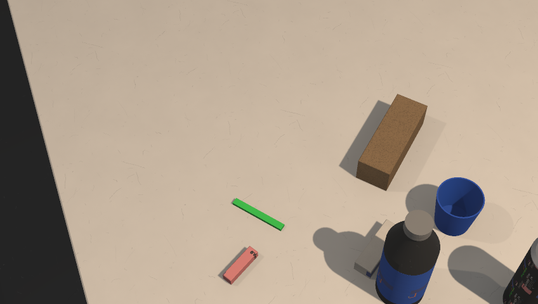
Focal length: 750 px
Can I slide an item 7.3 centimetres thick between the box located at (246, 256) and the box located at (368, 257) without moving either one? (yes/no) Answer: yes
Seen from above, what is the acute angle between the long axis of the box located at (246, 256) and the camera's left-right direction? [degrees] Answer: 50
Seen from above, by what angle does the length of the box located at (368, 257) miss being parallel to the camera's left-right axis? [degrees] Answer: 54
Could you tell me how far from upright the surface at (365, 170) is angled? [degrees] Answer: 0
